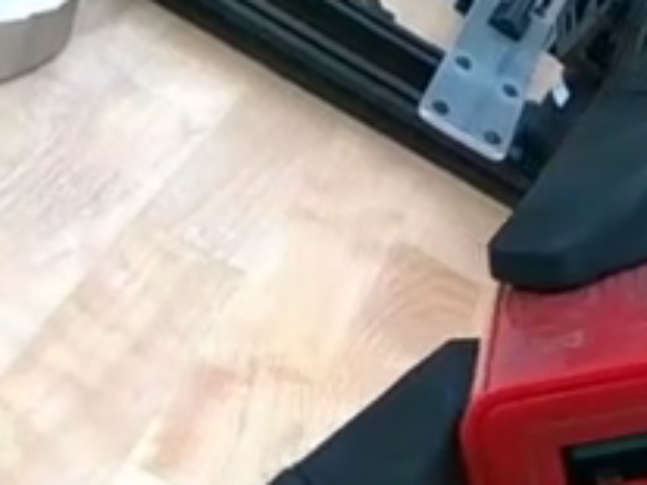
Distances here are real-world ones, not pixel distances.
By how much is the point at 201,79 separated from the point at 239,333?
5.71 inches

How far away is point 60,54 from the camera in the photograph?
1.507 feet

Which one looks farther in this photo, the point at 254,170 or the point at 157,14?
the point at 157,14

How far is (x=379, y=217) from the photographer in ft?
1.543

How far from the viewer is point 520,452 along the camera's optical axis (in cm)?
8.1

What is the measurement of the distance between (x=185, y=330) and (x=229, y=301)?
0.023 metres

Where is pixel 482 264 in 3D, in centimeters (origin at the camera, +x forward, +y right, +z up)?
(47.6, 7.6, -1.0)

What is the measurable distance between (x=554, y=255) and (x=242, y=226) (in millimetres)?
337

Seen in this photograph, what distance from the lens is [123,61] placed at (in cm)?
47.5

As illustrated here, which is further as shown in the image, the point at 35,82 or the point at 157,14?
the point at 157,14

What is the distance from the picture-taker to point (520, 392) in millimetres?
81

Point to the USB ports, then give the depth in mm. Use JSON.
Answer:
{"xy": [632, 461], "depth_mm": 80}

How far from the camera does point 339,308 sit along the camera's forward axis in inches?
16.54

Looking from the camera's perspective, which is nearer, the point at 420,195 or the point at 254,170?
the point at 254,170

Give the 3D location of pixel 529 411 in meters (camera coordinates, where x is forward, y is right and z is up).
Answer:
(0.080, 0.017, -0.014)

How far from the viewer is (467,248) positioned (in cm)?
47.9

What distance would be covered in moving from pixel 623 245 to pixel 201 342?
29.3 cm

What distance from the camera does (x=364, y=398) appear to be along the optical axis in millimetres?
393
